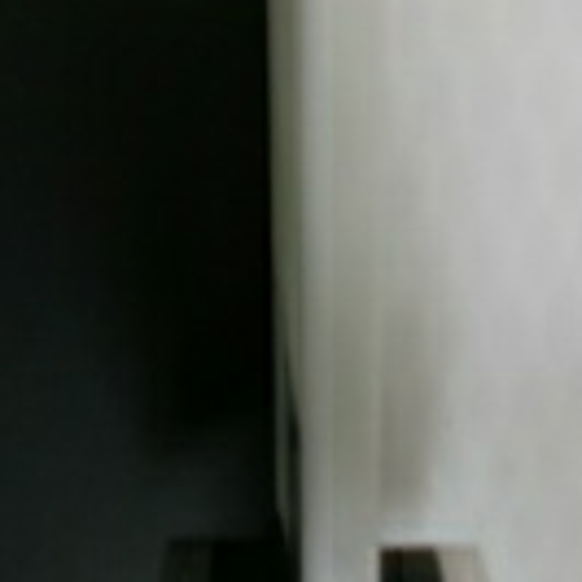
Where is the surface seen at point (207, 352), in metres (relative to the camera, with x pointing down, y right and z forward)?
(0.005, -0.013, 0.109)

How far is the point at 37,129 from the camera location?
98mm

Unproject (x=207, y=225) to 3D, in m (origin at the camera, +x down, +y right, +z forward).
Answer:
(-0.006, -0.013, 0.105)

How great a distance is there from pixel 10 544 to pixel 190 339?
1.35 inches

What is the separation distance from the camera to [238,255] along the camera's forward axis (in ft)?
0.351

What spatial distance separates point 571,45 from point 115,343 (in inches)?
3.00

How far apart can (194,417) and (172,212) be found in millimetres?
20

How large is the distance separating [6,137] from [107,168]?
0.046 ft

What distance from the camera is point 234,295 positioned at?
10.8 cm

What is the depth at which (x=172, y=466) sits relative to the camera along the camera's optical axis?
0.112 meters

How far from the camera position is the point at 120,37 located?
0.097m

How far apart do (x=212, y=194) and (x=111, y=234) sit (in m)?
0.015

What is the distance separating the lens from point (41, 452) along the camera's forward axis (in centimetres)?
10.8

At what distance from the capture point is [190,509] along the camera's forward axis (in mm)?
115

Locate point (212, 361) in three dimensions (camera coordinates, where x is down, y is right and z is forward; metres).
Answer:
(0.006, -0.013, 0.110)

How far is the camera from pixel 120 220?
0.336 ft

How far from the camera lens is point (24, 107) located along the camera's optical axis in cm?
9.7
